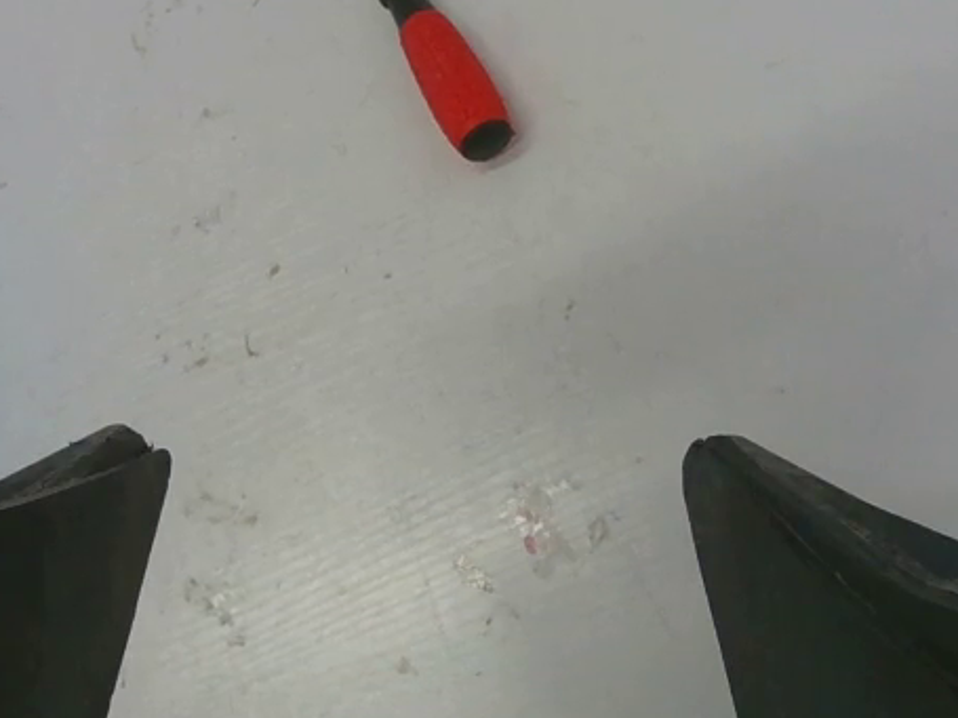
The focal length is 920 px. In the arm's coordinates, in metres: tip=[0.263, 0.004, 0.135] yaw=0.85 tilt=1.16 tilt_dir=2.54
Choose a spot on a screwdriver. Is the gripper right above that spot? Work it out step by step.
Screwdriver: at (445, 64)
Where the gripper would land: (546, 510)
Offset right in the picture ≈ -0.026 m
Offset up in the picture ≈ 0.145 m
Picture right, in the arm's axes = (cos(yaw), sin(yaw)) = (cos(0.85), sin(0.85)) = (0.660, 0.751)
Picture up, in the arm's axes = (-sin(yaw), cos(yaw)) = (-0.751, 0.660)
Move = offset right × picture right + offset up × picture up = -0.026 × (0.660, 0.751) + 0.145 × (-0.751, 0.660) = (-0.126, 0.076) m
Target = tip + move = (0.263, 0.004) + (-0.126, 0.076) = (0.137, 0.080) m
Length of the move = √((-0.126)² + 0.076²) = 0.147 m
Lined up (within 0.02 m)? 0.147 ≥ 0.02, so no
